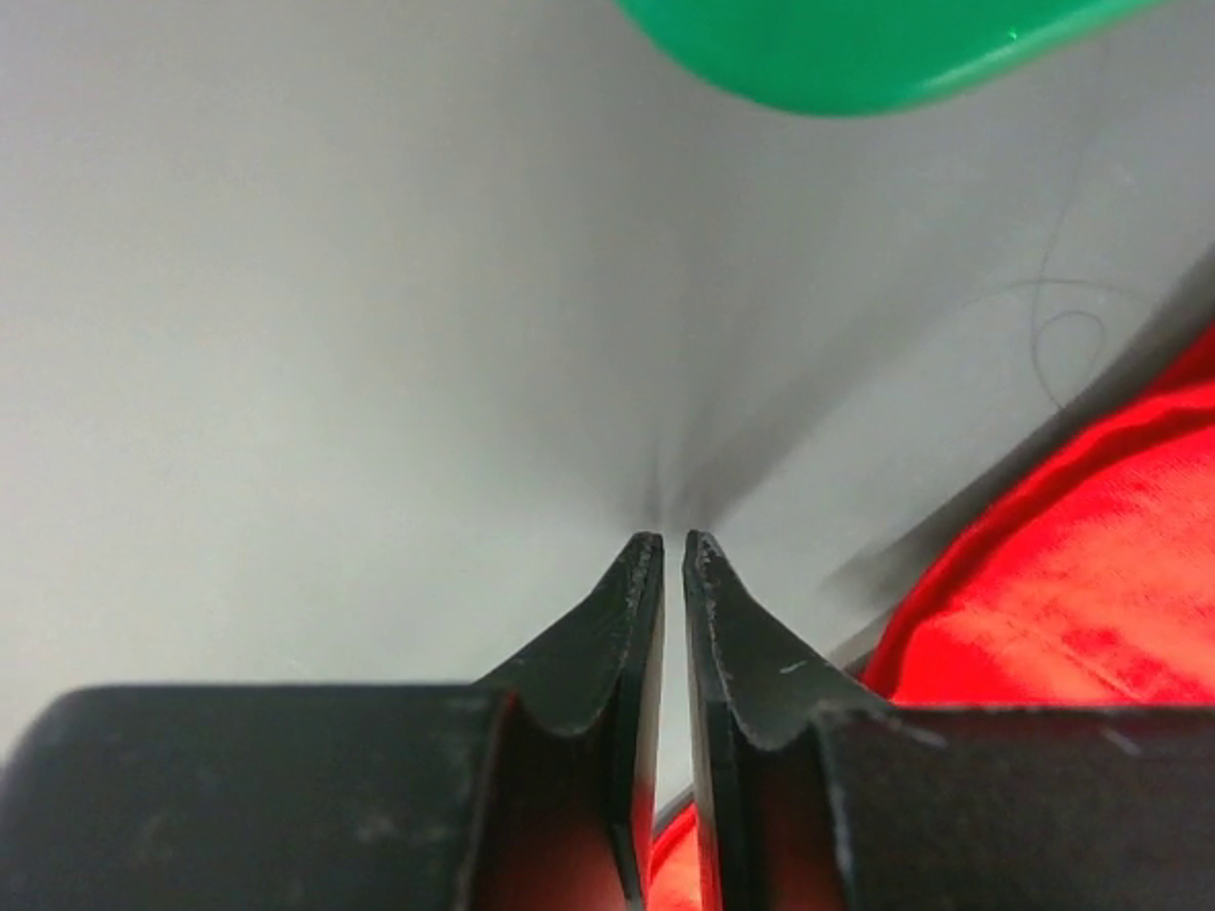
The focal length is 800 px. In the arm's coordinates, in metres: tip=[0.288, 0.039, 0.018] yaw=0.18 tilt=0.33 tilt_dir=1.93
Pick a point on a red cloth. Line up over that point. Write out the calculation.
Red cloth: at (1148, 552)
Where the gripper would land: (674, 528)
Offset right in the picture ≈ 0.084 m
Offset up in the picture ≈ 0.004 m
Picture right, in the arm's axes = (cos(yaw), sin(yaw)) = (cos(0.18), sin(0.18)) = (0.984, 0.179)
Picture up, in the arm's axes = (-sin(yaw), cos(yaw)) = (-0.179, 0.984)
Move = offset right × picture right + offset up × picture up = 0.084 × (0.984, 0.179) + 0.004 × (-0.179, 0.984) = (0.082, 0.019) m
Target = tip + move = (0.288, 0.039) + (0.082, 0.019) = (0.370, 0.058) m
Length of the move = √(0.082² + 0.019²) = 0.084 m
Lined up before the move (within 0.02 m)? 0.084 ≥ 0.02, so no
